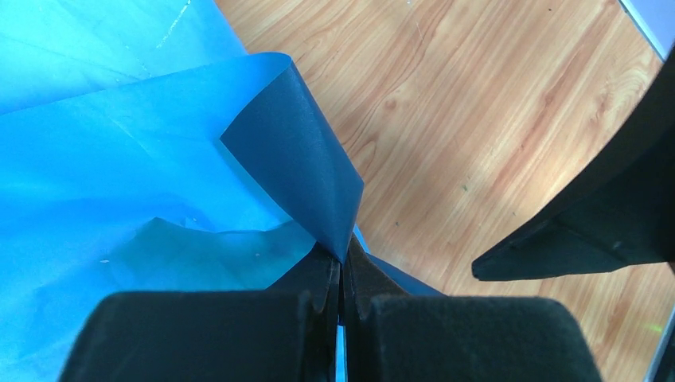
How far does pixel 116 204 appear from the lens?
0.19m

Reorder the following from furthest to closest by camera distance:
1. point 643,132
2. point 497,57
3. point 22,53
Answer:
point 497,57 → point 22,53 → point 643,132

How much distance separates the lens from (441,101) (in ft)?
0.88

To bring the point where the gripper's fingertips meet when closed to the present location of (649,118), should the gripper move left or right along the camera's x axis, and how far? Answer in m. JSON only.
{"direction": "right", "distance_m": 0.099}

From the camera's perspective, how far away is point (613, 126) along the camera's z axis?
0.33m

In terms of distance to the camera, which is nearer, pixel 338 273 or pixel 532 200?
pixel 338 273

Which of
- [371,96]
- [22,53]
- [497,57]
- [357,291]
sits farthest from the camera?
[497,57]

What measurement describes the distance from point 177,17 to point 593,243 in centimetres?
24.4

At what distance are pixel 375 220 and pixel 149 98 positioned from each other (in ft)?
0.53

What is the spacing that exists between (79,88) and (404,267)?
0.23 metres

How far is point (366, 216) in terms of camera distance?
0.24 metres

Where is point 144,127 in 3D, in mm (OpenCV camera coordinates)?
(-113, -38, 193)

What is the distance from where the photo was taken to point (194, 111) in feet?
0.66

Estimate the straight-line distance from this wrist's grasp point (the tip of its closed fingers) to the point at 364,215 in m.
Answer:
0.09

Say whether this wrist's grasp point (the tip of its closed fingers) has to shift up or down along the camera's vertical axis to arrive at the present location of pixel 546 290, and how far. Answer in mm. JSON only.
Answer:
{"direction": "down", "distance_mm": 65}

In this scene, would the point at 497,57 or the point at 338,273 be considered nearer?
the point at 338,273

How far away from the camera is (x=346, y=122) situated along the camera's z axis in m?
0.24

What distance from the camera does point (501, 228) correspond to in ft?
0.93

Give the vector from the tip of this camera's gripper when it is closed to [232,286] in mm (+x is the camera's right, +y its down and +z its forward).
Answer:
(-67, 38, 61)

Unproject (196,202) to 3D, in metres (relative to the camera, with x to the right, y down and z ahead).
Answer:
(-0.089, 0.005, 0.206)

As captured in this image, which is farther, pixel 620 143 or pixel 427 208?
pixel 427 208

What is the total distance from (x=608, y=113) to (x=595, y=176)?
0.28 m

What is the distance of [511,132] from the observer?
0.29 m

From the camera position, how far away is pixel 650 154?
106 millimetres

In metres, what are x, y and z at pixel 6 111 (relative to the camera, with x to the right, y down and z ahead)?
(-0.172, -0.043, 0.173)

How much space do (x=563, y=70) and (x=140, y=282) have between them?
14.91 inches

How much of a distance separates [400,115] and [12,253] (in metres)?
0.24
